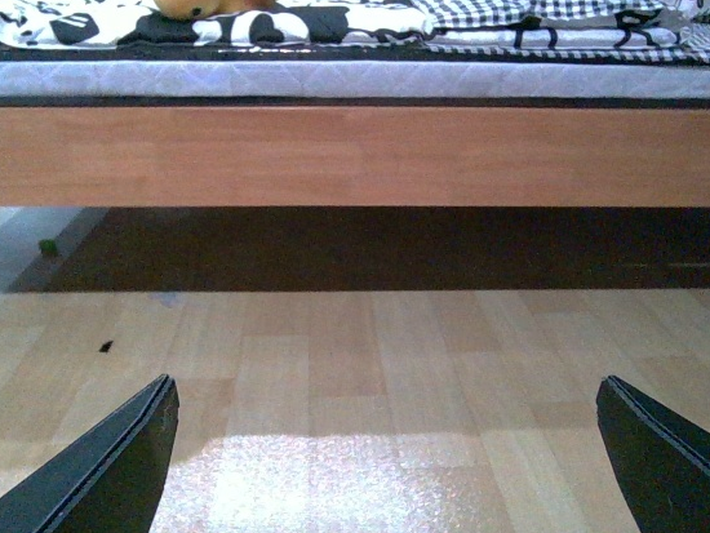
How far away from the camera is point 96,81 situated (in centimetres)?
79.8

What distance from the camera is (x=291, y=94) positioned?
32.41 inches

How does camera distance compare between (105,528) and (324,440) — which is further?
(324,440)

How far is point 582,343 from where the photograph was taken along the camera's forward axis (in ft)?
3.293

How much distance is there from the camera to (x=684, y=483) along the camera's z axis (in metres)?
0.078

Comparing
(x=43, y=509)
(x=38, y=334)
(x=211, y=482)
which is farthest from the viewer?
(x=38, y=334)

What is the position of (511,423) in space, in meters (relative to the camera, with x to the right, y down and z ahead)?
(0.252, 0.254, 0.823)

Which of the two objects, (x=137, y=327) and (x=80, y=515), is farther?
(x=137, y=327)

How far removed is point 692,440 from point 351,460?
724 mm

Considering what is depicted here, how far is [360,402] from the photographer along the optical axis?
0.861 m

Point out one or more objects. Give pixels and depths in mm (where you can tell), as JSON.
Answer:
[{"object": "wooden bed", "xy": [342, 152]}, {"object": "wooden floor", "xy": [355, 354], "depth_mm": 964}]

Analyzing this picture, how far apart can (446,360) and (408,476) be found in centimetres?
27.6

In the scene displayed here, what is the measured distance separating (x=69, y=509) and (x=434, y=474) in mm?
733

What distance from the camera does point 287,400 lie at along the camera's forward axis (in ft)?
2.817

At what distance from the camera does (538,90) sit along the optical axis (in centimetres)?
83.3

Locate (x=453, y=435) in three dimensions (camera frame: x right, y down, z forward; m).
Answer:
(0.154, 0.265, 0.799)

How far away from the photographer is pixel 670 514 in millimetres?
81

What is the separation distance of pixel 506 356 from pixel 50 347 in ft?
2.825
